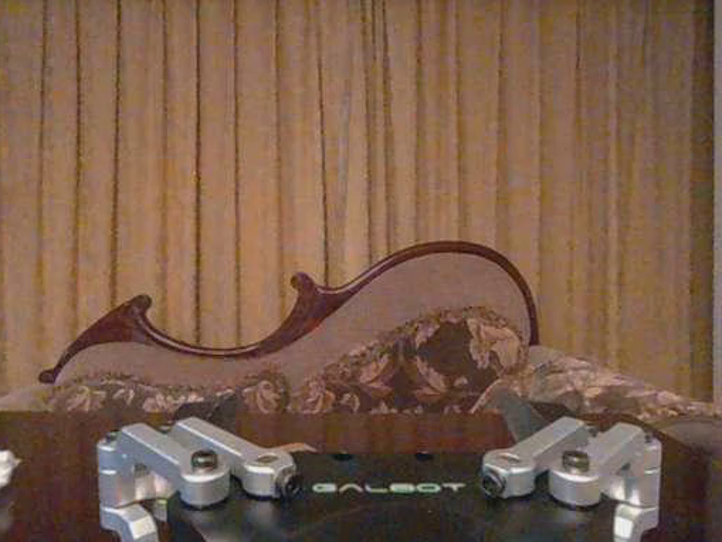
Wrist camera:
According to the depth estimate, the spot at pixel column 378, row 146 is 8.0 feet from the camera.
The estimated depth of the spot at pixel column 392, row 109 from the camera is 8.0 feet.
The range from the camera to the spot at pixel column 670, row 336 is 8.2 feet.
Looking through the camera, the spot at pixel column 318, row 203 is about 7.9 feet away.
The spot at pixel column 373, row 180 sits 8.0 feet from the camera.
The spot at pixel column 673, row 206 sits 8.2 feet from the camera.
